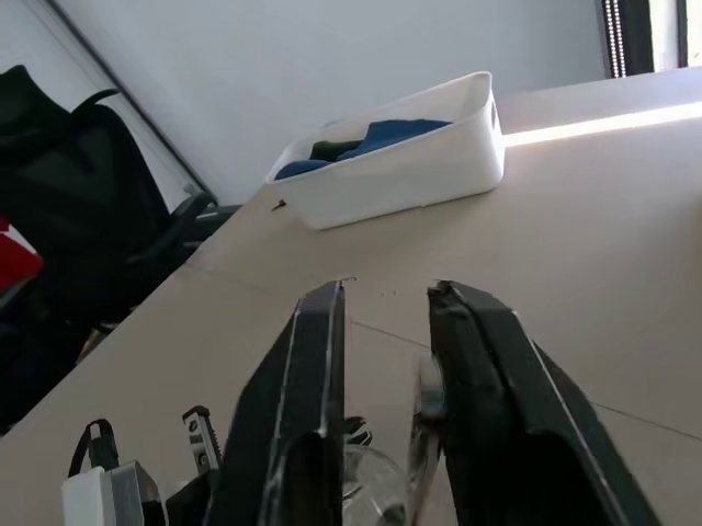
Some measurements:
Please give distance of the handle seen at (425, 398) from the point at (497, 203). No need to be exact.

About 40 centimetres, straight-line.

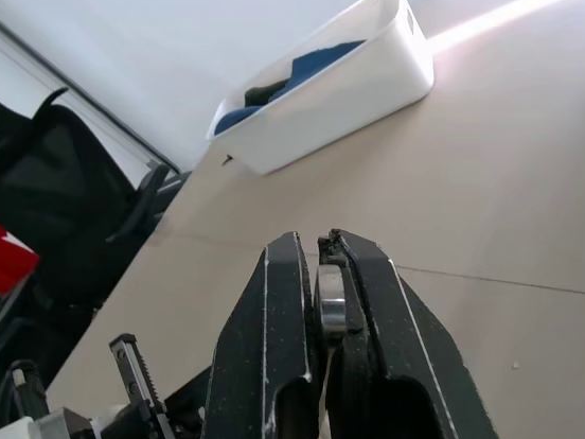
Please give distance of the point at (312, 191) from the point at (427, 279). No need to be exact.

About 19 centimetres, straight-line.

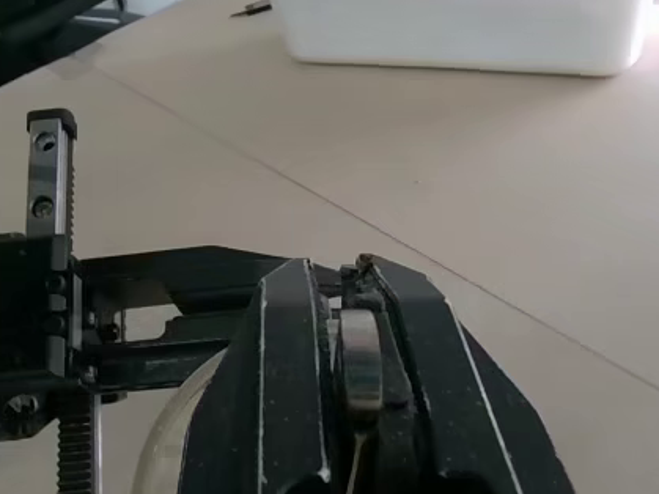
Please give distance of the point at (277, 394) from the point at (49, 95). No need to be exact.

About 58 centimetres, straight-line.

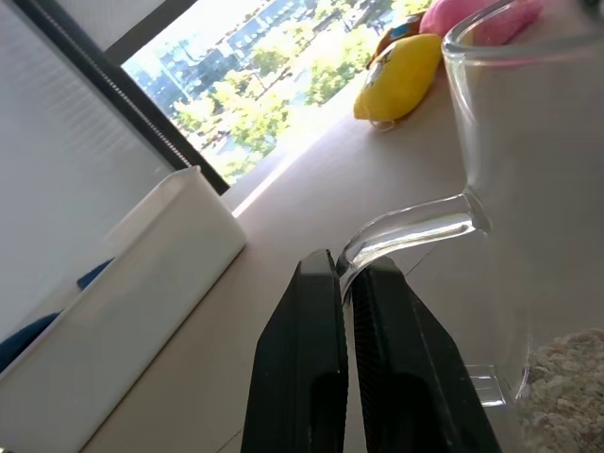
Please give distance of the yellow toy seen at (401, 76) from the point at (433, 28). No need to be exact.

About 7 centimetres, straight-line.

